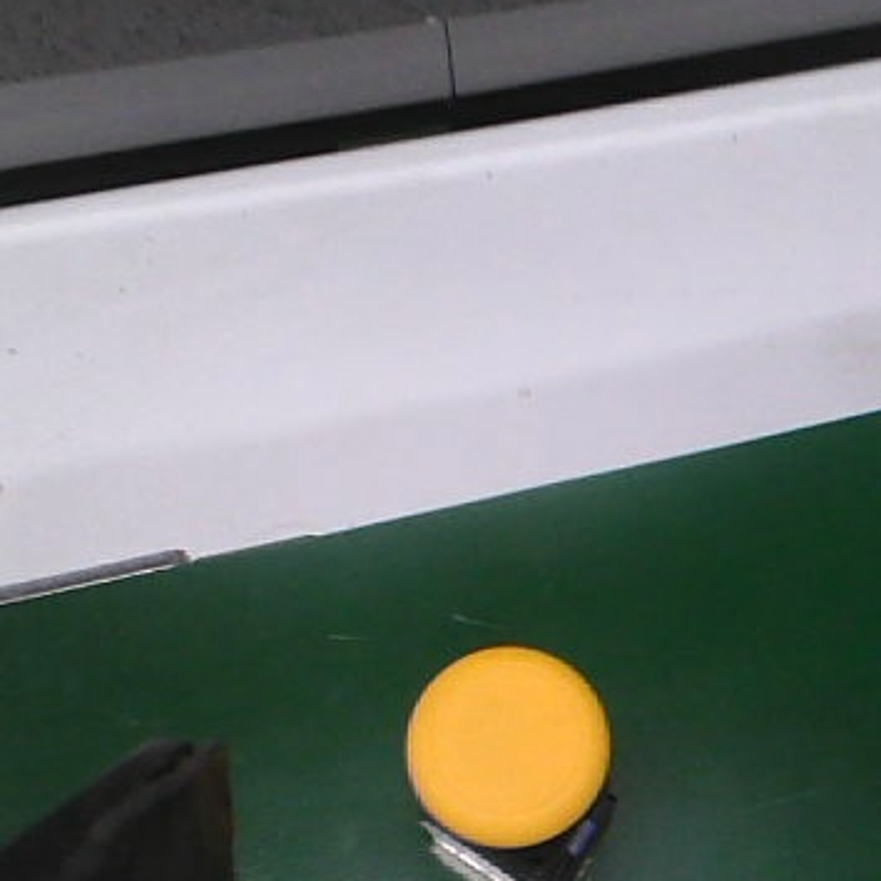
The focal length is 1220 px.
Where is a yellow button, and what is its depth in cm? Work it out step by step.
Position in the image: (508, 735)
Opposite edges: (406, 747), (608, 747)
Size in pixels = 608 - 406 = 202 px
Actual size ≈ 3.9 cm
Distance = focal length × actual size / size in pixels = 1220 × 3.9 / 202 = 23.6 cm
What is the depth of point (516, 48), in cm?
44.9
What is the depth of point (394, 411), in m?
0.418
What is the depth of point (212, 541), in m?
0.396
